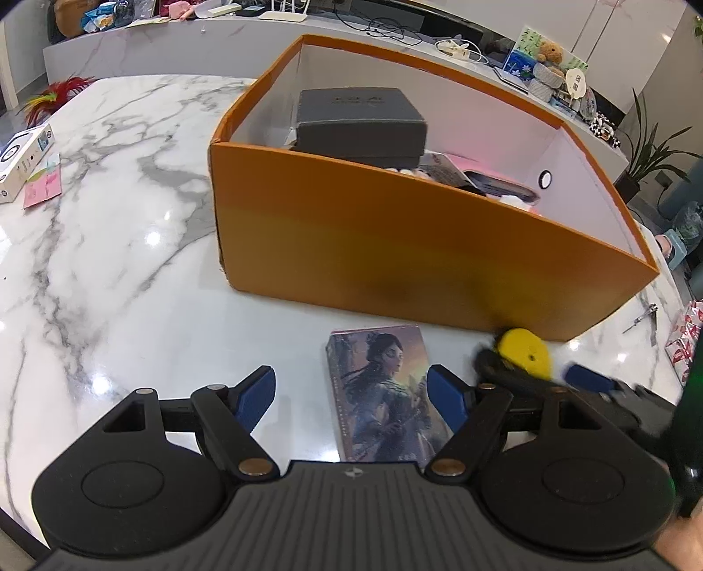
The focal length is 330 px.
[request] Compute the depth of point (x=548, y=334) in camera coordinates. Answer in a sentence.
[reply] It's 24.3 centimeters away.
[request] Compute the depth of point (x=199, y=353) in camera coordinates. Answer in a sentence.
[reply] It's 19.0 centimeters away.
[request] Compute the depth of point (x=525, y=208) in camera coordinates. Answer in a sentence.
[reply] It's 22.4 centimeters away.
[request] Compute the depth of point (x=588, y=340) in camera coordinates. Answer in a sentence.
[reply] It's 27.0 centimeters away.
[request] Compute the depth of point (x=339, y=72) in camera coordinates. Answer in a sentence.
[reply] It's 26.6 centimeters away.
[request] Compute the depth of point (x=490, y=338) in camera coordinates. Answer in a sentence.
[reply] It's 24.2 centimeters away.
